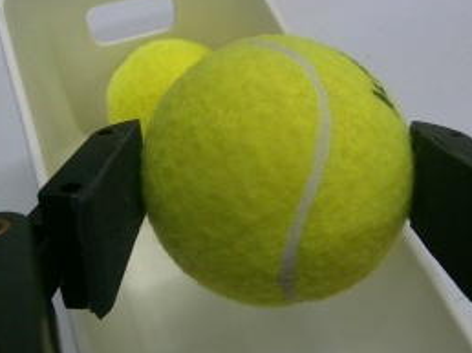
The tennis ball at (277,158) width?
5.5 centimeters
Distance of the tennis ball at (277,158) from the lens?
6.6 centimeters
